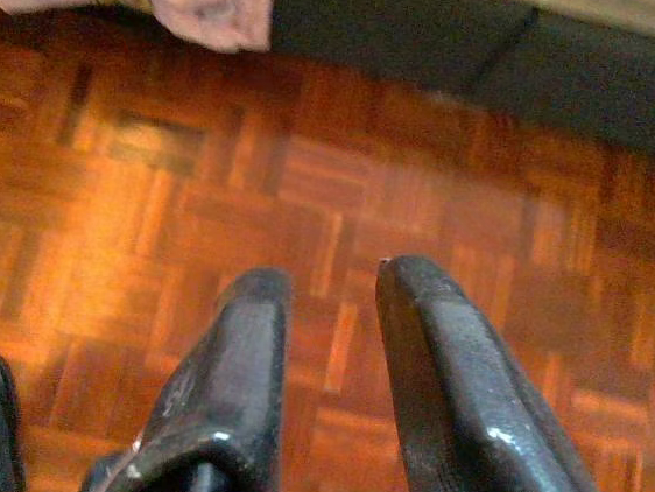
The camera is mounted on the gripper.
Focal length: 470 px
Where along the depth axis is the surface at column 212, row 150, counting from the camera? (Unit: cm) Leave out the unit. 71.8
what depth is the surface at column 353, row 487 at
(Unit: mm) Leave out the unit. 692
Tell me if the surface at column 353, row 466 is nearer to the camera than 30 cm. nope
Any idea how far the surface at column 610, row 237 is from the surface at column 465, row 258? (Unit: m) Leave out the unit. 0.292
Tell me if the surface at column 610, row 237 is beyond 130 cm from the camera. nope
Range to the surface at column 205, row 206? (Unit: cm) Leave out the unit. 70.5
